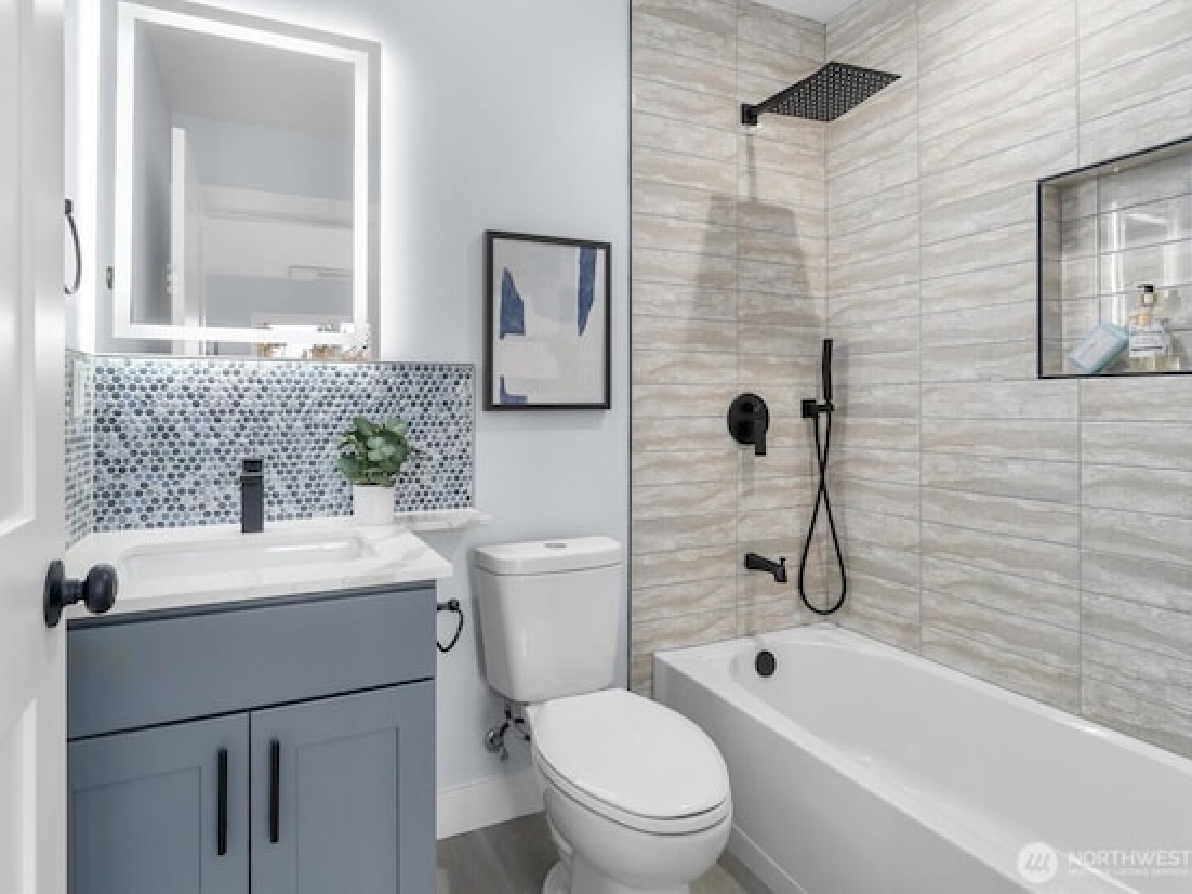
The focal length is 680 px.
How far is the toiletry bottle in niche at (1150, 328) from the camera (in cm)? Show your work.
Edges: (1147, 282), (1151, 372)
Actual span ≈ 21.6 cm
Span in pixels = sqrt((1151 - 1147)^2 + (372 - 282)^2) = 90 px
Distance = focal length * actual span / span in pixels = 680 * 21.6 / 90 = 163.2 cm
